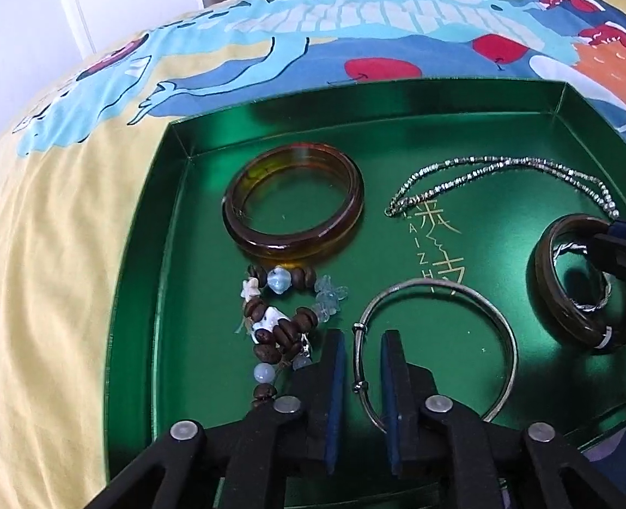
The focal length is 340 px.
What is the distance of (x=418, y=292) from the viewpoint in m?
0.14

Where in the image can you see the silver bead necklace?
(491,166)

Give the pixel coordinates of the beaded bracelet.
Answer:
(275, 310)

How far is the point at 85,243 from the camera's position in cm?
19.8

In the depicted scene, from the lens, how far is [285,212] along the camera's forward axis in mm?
180

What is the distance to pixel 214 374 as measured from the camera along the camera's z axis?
13.7 cm

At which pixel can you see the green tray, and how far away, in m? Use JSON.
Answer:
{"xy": [164, 261], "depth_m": 0.172}

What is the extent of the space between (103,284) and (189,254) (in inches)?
2.47

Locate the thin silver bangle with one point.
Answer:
[494, 315]

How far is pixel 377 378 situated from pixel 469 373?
1.50 inches

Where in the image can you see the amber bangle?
(295, 207)

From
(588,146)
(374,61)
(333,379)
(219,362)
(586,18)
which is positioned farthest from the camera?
(586,18)

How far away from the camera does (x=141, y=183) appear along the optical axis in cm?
22.1

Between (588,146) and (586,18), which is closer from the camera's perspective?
(588,146)

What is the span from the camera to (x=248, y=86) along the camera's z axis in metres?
0.28

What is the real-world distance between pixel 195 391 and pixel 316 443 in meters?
0.09

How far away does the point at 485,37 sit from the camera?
25.9 centimetres

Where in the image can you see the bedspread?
(28, 261)

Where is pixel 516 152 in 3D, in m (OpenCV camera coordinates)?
(0.132, -0.068, 0.184)

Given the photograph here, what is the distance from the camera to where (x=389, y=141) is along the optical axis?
0.20m

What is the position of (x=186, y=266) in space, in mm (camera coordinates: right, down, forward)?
(-68, 7, 171)

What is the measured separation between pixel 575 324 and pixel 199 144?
0.24m

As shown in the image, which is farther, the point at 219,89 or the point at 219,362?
the point at 219,89
